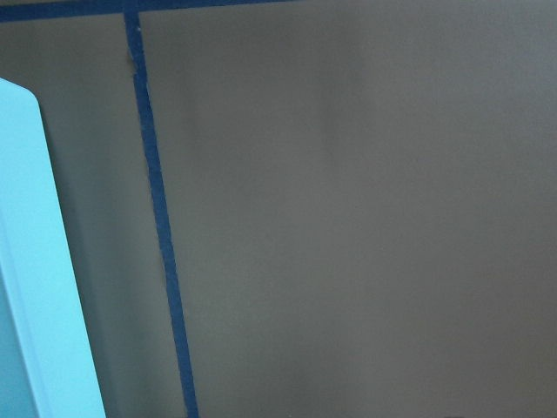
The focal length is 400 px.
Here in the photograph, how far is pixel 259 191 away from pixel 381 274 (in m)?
0.12

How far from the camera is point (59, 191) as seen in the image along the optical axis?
0.29 metres

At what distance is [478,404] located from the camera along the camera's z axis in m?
0.36

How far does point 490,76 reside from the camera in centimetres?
31.4

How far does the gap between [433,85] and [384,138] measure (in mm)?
55

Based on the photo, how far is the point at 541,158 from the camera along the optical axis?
33.0 centimetres

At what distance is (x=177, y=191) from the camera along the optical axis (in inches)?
11.88

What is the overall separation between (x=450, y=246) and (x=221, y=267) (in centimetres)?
18.9

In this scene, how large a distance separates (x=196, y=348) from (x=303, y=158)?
0.574 ft

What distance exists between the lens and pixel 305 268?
324mm

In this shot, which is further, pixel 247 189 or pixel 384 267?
pixel 384 267

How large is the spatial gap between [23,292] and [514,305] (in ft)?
1.21

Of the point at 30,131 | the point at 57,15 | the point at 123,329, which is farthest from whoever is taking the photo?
the point at 123,329

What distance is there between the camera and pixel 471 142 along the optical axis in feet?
1.05

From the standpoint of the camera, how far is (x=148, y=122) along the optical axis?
29.1cm

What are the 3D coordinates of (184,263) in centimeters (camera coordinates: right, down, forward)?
(-7.3, 4.3, 31.2)

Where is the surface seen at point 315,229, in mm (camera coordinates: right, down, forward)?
(28, 17, 319)

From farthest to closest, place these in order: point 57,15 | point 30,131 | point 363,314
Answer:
point 363,314 > point 57,15 > point 30,131

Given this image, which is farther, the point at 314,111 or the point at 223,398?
the point at 223,398

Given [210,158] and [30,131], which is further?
[210,158]

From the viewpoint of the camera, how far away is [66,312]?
26.3 cm

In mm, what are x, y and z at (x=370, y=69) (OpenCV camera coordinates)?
(68, -104, 302)

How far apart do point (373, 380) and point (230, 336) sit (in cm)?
13.2
